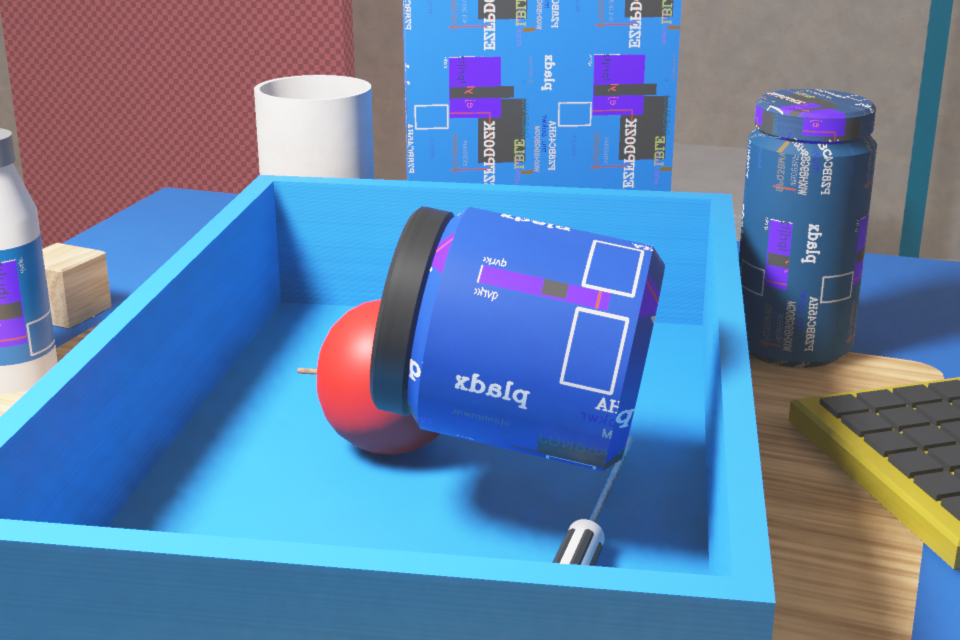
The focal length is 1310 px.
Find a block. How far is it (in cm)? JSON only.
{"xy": [76, 284], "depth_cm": 72.1}
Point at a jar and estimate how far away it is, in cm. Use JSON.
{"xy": [805, 224], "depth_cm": 64.0}
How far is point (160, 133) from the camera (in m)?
2.690
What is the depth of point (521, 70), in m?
0.766
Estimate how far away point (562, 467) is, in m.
0.572
